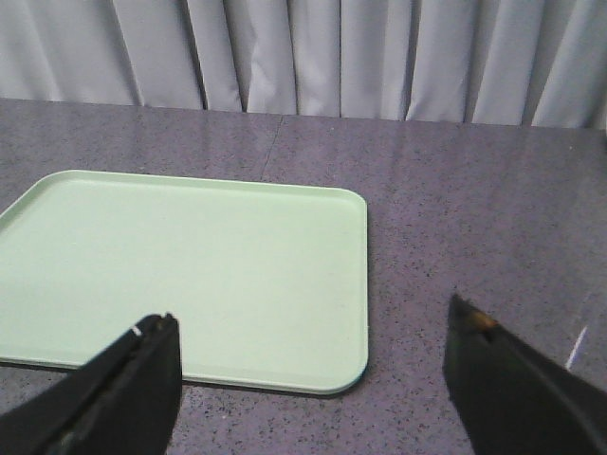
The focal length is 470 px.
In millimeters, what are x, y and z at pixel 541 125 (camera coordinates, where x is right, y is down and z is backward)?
(365, -138, -714)

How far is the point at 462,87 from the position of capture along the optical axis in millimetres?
701

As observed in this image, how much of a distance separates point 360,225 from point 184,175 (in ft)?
0.774

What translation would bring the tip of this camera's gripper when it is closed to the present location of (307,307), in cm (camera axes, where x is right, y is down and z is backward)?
(0.3, 4.6, -28.3)

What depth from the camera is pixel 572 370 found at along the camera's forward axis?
353 millimetres

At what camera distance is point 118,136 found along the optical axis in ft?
2.227

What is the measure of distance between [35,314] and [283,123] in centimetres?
44.4

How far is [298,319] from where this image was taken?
388 millimetres

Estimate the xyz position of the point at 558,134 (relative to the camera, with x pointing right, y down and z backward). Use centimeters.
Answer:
(37.9, -12.1, -69.4)

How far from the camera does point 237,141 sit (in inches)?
26.43

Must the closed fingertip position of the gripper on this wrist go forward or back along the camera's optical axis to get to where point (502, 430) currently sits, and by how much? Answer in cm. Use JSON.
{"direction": "back", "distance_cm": 2.9}

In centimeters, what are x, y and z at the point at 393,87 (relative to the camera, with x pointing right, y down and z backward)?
(14.2, -19.8, -71.9)

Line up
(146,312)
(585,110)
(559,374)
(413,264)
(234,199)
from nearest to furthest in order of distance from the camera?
(559,374) → (146,312) → (413,264) → (234,199) → (585,110)

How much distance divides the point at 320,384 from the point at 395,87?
1.686 ft

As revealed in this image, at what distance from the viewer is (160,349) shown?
0.335 feet

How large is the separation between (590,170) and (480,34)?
0.235m

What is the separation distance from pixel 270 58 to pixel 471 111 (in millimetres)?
321

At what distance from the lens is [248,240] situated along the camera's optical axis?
18.60 inches

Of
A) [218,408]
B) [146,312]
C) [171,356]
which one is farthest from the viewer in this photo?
[146,312]

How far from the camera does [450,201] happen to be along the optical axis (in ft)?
1.779

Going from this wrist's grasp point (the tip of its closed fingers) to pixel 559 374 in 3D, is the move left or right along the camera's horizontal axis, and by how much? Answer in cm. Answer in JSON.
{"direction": "right", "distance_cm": 4.1}

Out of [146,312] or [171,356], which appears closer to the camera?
[171,356]

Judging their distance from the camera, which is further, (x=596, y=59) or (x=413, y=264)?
(x=596, y=59)

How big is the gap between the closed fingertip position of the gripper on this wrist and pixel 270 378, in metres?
0.242

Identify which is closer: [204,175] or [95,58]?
[204,175]

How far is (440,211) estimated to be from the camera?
526 mm

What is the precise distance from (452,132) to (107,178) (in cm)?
48.5
